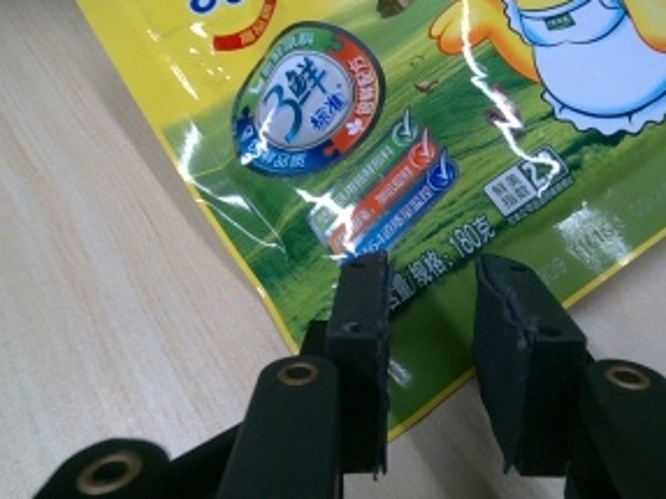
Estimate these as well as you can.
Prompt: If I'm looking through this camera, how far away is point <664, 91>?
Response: Around 96 mm.

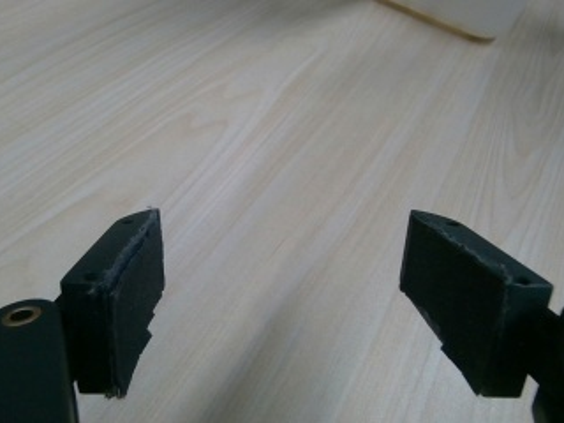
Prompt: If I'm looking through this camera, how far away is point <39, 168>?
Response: Around 193 mm.

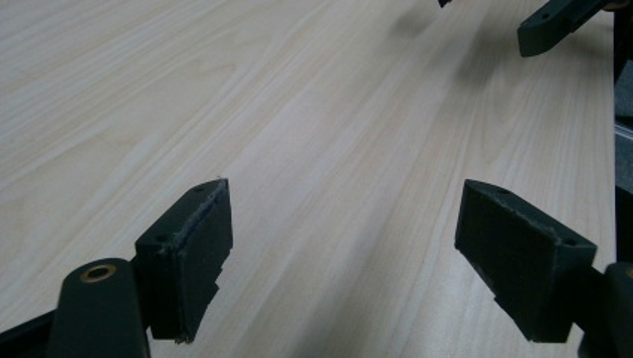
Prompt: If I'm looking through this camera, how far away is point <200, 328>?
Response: Around 123 mm.

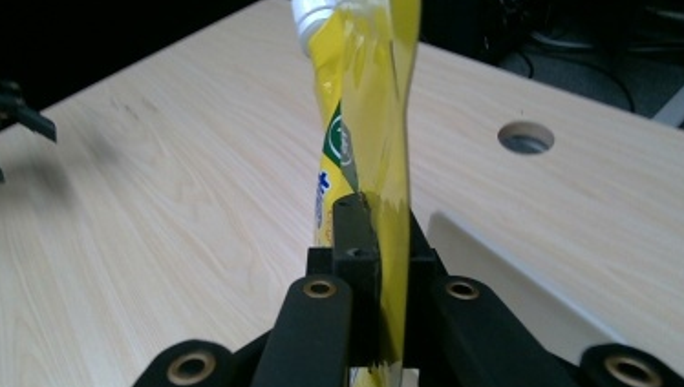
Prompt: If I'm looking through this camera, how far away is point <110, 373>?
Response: Around 286 mm.

